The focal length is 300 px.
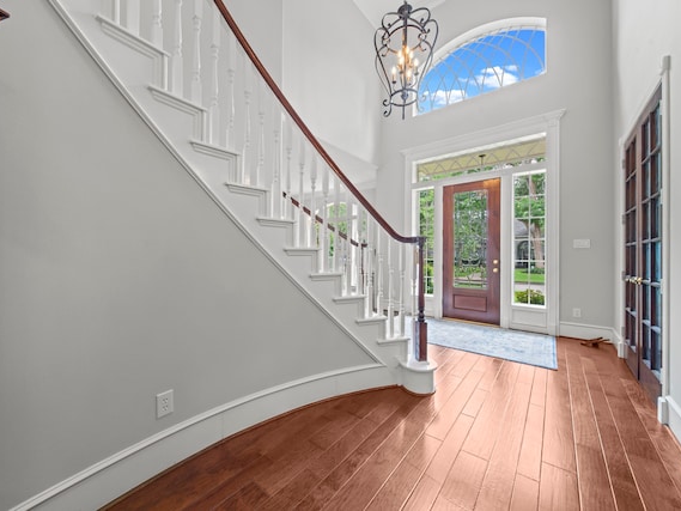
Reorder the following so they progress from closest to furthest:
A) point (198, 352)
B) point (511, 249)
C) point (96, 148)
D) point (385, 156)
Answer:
point (96, 148)
point (198, 352)
point (511, 249)
point (385, 156)

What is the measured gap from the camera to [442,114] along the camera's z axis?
4669 millimetres

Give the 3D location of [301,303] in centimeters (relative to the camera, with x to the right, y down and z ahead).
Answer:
(-26, 31, 194)

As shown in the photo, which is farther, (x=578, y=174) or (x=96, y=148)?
(x=578, y=174)

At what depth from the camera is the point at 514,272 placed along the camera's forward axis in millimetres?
4193

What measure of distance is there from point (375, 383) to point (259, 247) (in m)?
1.36

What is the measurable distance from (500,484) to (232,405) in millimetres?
1342

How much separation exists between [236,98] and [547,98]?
12.3 ft

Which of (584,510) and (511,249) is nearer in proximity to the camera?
(584,510)

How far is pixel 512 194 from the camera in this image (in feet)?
13.7

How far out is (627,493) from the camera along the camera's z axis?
1331 millimetres

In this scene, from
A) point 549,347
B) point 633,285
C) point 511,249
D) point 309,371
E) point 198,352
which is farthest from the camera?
point 511,249

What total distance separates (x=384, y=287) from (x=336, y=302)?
3.48 m

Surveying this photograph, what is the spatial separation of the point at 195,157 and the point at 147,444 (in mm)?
1346

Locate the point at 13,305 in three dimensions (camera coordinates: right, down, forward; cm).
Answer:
(-109, 17, 97)

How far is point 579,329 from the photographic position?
3.67 meters

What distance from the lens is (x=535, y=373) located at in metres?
2.61

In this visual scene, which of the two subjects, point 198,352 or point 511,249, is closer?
point 198,352

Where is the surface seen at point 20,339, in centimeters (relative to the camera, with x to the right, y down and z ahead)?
(-109, 28, 99)

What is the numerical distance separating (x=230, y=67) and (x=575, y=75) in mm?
4145

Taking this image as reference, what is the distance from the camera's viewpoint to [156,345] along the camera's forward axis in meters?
1.35

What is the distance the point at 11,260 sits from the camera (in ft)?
3.18

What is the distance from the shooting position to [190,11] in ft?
7.49
